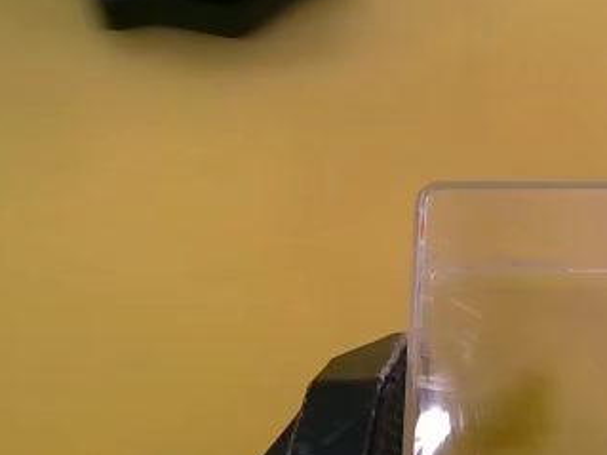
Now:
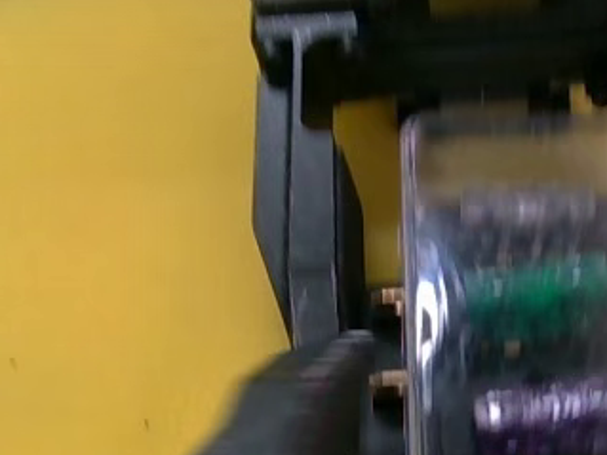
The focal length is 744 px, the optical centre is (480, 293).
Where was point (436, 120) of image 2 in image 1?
moved
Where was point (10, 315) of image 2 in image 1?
out of view
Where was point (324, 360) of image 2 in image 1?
on the gripper
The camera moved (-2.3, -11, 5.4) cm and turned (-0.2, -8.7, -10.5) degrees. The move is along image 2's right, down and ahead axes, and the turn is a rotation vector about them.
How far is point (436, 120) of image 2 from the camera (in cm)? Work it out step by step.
In image 1: it moved, so can't triangulate
Depth by eye ≈ 11.0 cm
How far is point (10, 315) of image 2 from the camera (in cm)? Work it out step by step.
In image 1: out of view, so can't triangulate
Depth by eye ≈ 13.2 cm
